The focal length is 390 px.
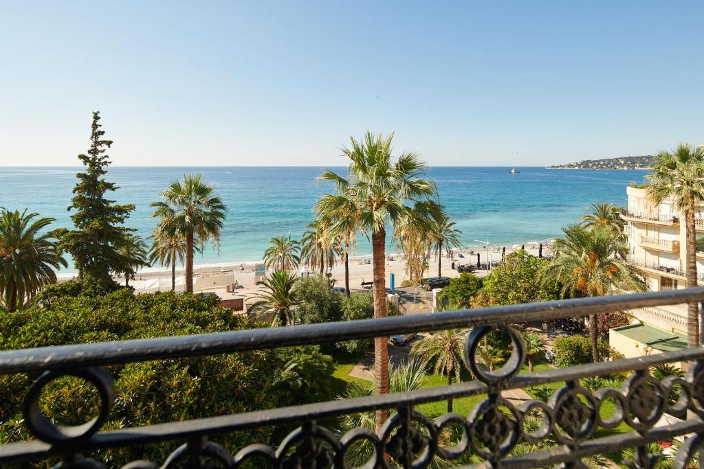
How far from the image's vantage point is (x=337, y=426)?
498 inches

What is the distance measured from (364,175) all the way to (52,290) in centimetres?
1625

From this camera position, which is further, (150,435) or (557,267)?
(557,267)

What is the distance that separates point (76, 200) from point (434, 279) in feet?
88.2

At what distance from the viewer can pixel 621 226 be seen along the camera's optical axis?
32719mm

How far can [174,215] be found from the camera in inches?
771

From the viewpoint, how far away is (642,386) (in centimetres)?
146

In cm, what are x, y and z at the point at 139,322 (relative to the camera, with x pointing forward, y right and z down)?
(1052, -568, 236)

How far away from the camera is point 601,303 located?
1.44 meters

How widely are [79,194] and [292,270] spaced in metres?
22.4

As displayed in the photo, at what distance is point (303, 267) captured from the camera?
47000 mm

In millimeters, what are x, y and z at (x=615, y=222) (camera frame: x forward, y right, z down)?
(32625, 21891, -970)

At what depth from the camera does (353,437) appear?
119cm

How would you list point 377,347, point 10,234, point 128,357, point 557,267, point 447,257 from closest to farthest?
point 128,357, point 377,347, point 10,234, point 557,267, point 447,257

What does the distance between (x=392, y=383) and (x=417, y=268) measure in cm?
310

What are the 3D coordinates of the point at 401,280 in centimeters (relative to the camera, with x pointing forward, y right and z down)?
(4006, 508, 470)

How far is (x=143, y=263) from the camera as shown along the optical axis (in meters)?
26.5

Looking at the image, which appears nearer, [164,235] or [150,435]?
[150,435]

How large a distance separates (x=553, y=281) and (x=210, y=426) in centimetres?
2581

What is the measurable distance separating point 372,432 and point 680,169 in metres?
19.6

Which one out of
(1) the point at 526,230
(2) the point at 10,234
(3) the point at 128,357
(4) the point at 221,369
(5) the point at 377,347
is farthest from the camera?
(1) the point at 526,230

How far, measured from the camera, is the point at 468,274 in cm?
2686
